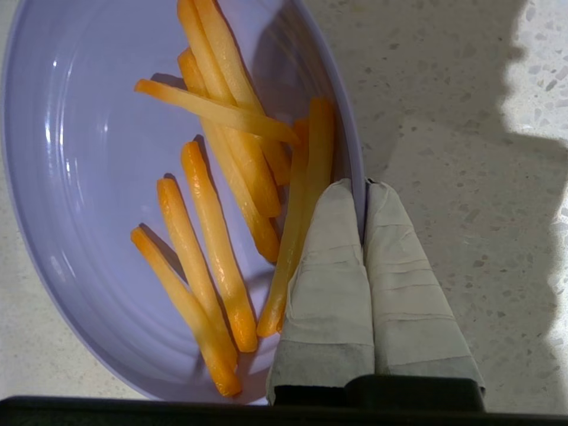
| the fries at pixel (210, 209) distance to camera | 18.0 centimeters |
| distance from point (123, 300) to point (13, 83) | 12.0 centimeters |
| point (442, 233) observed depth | 16.2 centimeters |
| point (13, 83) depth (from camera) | 19.8 centimeters |
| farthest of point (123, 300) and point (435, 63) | point (123, 300) |
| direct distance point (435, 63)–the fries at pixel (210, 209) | 11.5 centimeters |
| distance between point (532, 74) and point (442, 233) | 7.1 centimeters |
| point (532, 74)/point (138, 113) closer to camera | point (532, 74) |
